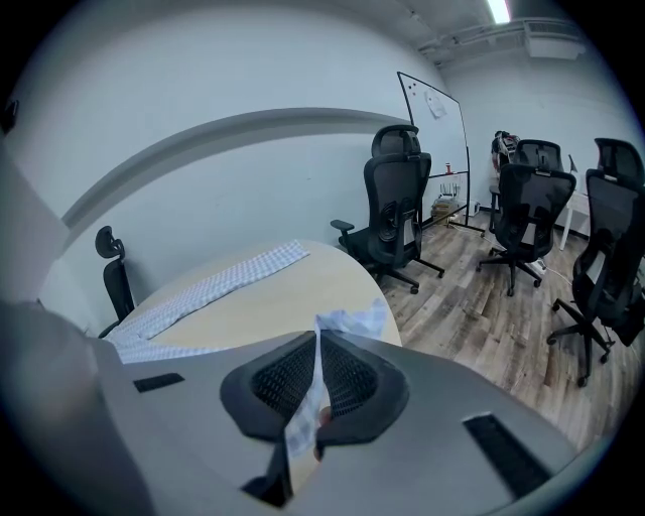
The actual distance between the point at (x=220, y=142) and the point at (x=306, y=124) is close to 0.658 metres.
Looking through the camera, the point at (x=220, y=142) is about 0.758 metres away.
Looking through the camera, the point at (x=405, y=272) is about 1.345 metres away.
The point at (x=306, y=124) sits deeper in the scene than the point at (x=221, y=320), by 0.705 metres.
The depth at the point at (x=437, y=220) is 1.976 metres.
The depth at the point at (x=210, y=218) is 0.871 metres.
